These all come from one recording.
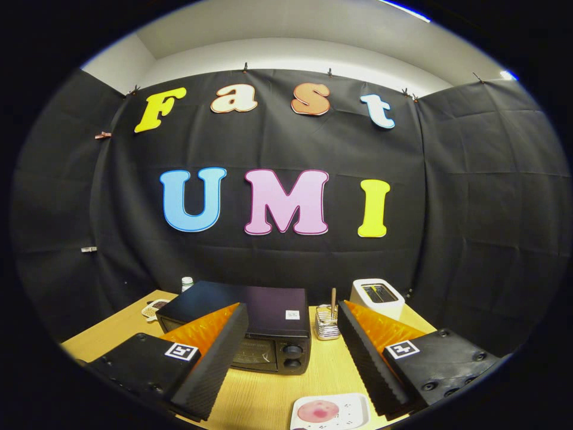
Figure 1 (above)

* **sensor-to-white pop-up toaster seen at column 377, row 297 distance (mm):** 457
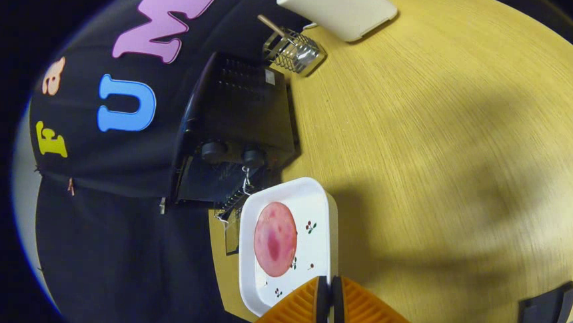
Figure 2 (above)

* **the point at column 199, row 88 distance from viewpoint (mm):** 308
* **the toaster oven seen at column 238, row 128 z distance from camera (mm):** 311
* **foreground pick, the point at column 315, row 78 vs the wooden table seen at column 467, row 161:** wooden table seen at column 467, row 161
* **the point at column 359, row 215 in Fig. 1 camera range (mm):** 867
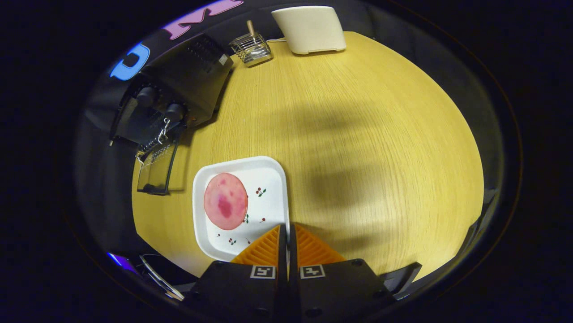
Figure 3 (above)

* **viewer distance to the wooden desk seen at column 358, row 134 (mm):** 159
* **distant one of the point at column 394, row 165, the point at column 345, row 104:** point at column 345, row 104
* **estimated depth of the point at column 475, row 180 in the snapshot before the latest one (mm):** 140
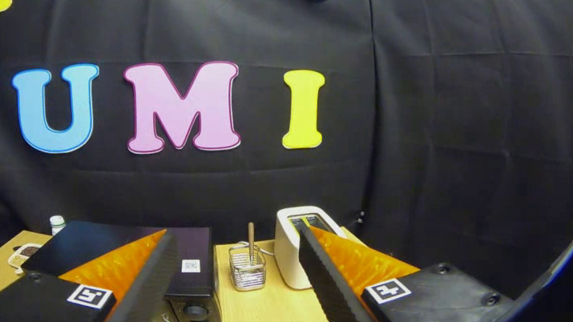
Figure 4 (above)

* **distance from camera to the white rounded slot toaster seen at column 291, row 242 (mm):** 526
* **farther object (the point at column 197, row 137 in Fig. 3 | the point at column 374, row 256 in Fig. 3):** point at column 197, row 137 in Fig. 3
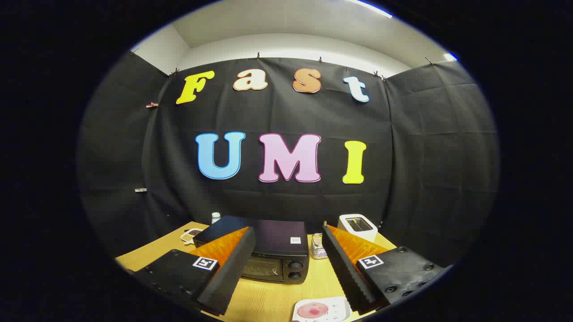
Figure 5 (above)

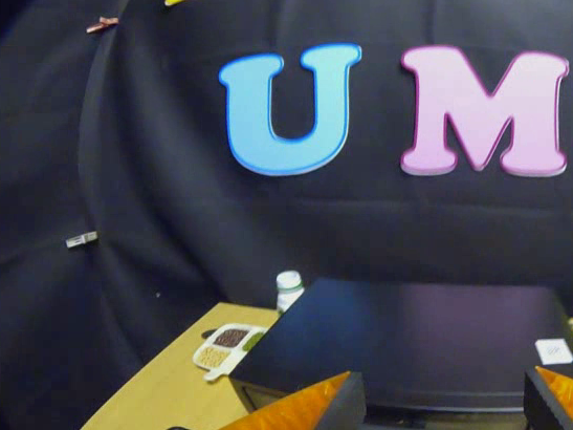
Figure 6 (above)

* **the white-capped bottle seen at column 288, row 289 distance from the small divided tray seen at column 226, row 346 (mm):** 183
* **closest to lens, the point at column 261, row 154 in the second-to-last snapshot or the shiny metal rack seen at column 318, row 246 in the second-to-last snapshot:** shiny metal rack seen at column 318, row 246 in the second-to-last snapshot
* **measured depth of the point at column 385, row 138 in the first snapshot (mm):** 905
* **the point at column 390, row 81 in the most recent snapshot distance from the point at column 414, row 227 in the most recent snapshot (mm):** 388
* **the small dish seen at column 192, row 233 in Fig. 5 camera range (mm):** 572
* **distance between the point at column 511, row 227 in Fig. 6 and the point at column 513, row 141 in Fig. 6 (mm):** 230
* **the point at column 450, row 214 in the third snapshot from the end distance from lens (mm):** 864
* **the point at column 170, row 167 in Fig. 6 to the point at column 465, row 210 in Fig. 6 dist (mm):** 763
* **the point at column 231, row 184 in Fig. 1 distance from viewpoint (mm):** 824
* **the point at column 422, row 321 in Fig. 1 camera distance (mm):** 448
